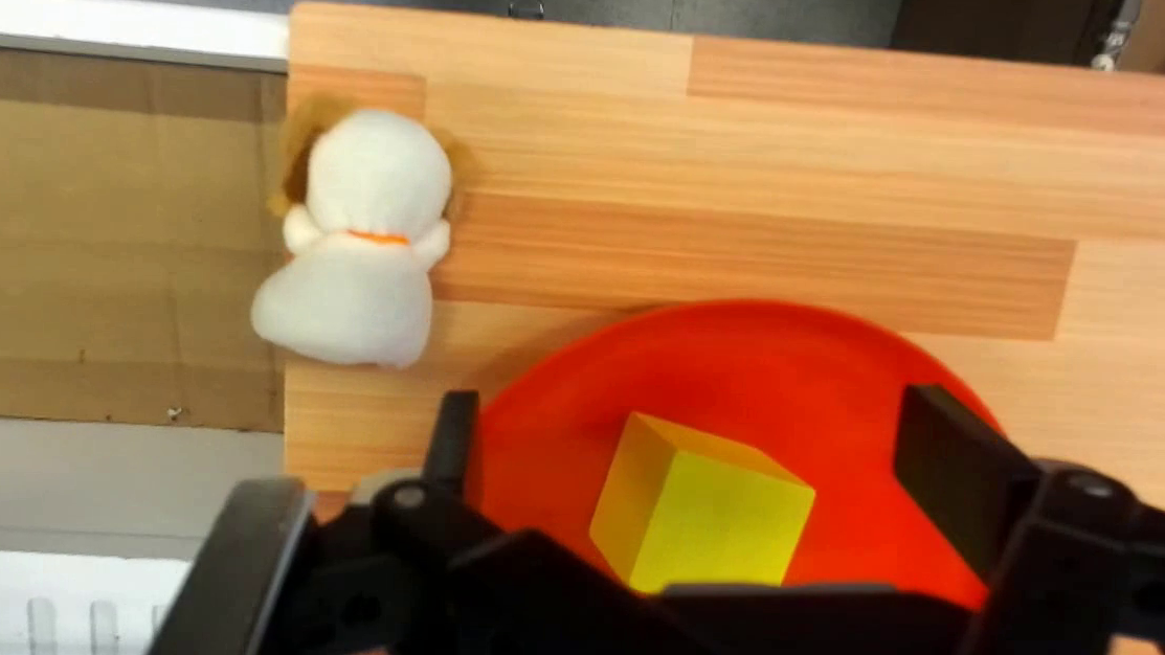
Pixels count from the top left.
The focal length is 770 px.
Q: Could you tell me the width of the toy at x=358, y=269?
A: Somewhere near 4.3 centimetres.
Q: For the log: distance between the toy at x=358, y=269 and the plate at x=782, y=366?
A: Straight line: 13.2 centimetres.
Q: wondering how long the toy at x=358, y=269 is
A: About 7.2 centimetres, I think.
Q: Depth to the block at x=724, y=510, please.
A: 19.8 centimetres, roughly.
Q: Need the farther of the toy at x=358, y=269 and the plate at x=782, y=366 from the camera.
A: I think the plate.
